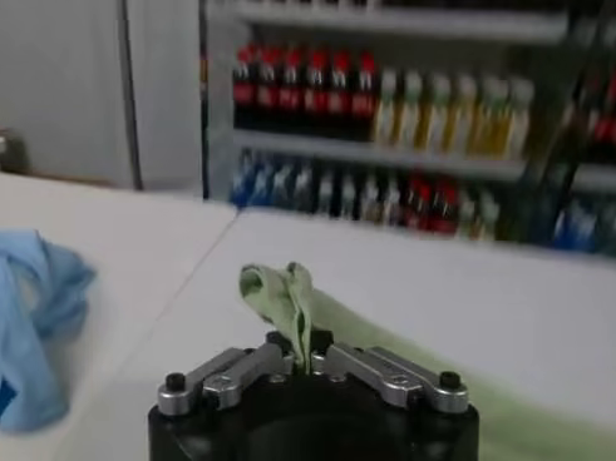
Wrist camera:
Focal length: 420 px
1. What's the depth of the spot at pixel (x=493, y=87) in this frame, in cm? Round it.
121 centimeters or so.
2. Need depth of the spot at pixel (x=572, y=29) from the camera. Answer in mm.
1078 millimeters.
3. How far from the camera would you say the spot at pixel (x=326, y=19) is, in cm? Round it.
114 centimeters.
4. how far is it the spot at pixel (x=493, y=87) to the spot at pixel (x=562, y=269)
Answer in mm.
About 836 millimeters apart.
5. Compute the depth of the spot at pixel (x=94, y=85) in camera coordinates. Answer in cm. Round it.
About 192 centimeters from the camera.
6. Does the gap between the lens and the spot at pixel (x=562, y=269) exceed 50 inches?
no
